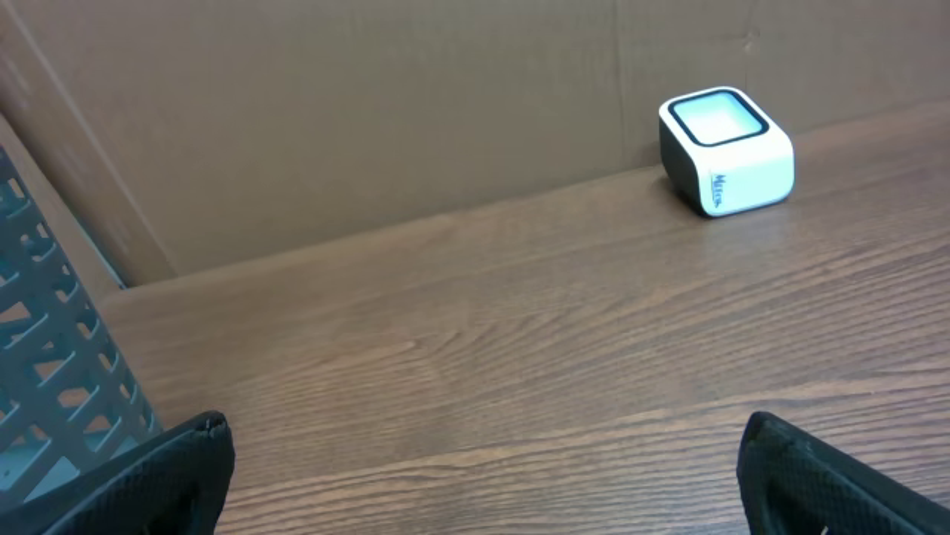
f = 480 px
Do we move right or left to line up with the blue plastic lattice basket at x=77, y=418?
Left

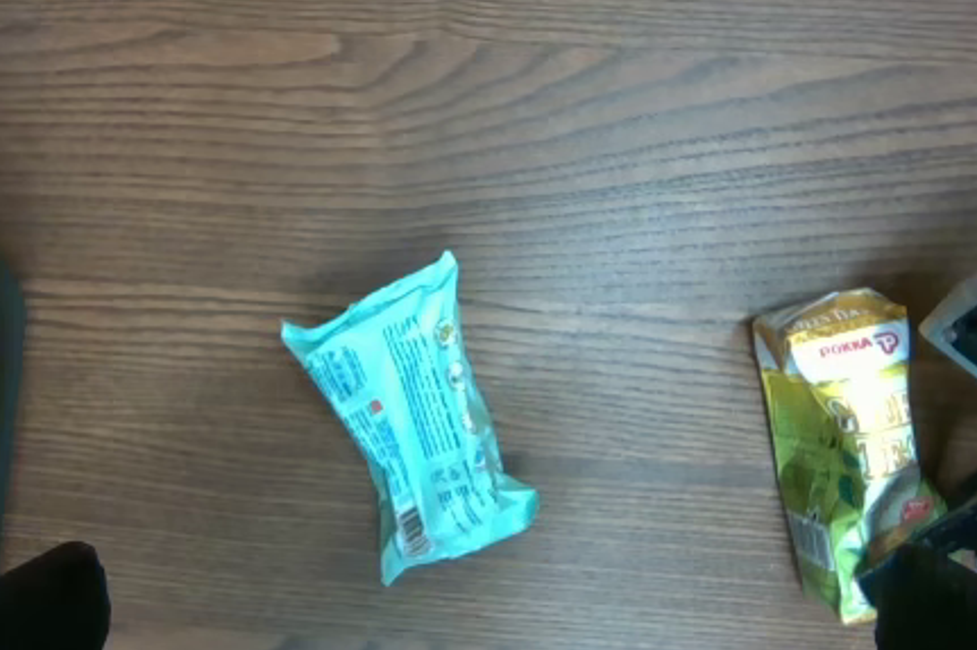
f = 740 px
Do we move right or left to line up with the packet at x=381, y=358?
Left

